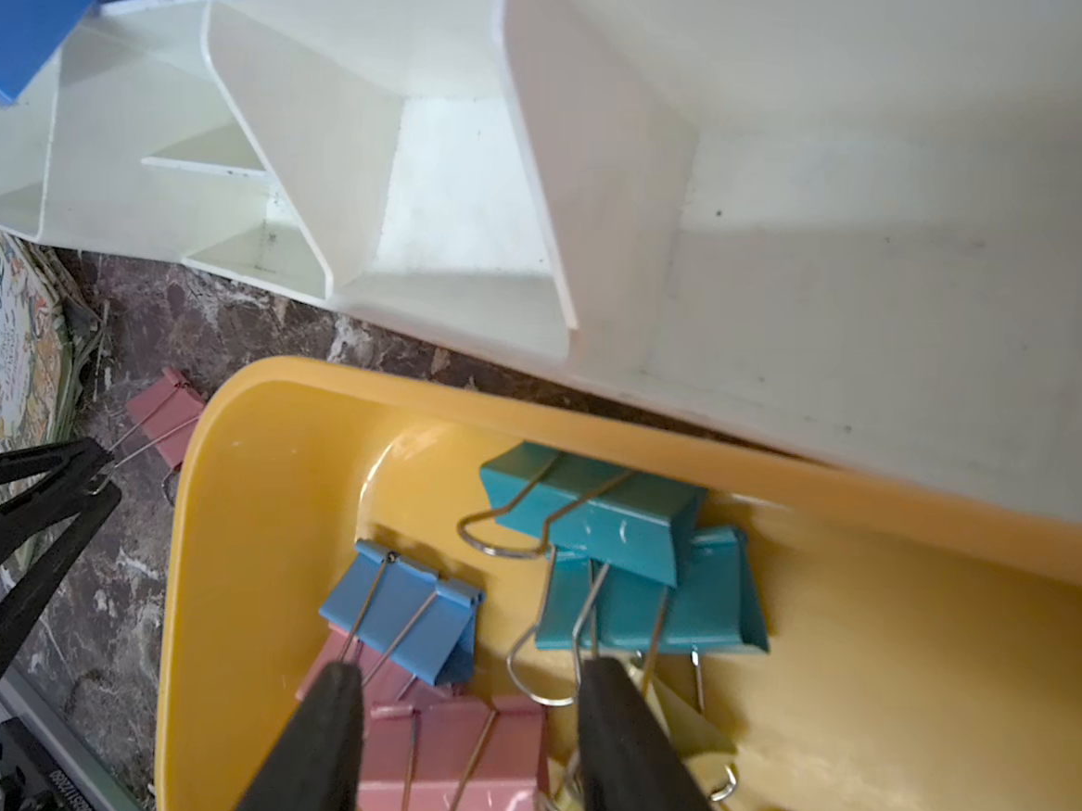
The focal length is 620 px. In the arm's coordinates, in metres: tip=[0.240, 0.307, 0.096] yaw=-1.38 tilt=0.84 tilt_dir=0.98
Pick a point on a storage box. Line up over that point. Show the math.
Storage box: at (214, 603)
Going straight down, the gripper lands at: (633, 599)
Gap right in the picture ≈ -0.116 m
Gap up in the picture ≈ -0.015 m
Picture right, in the arm's axes = (cos(yaw), sin(yaw)) = (cos(-1.38), sin(-1.38)) = (0.190, -0.982)
Picture up, in the arm's axes = (-sin(yaw), cos(yaw)) = (0.982, 0.190)
Move = gap right · picture right + gap up · picture up = -0.116 · (0.190, -0.982) + (-0.015) · (0.982, 0.190) = (-0.037, 0.111) m
Goal = tip + move = (0.240, 0.307) + (-0.037, 0.111) = (0.203, 0.418) m
Length of the move = √((-0.037)² + 0.111²) = 0.117 m
Lined up already (within 0.02 m)? 0.117 ≥ 0.02, so no
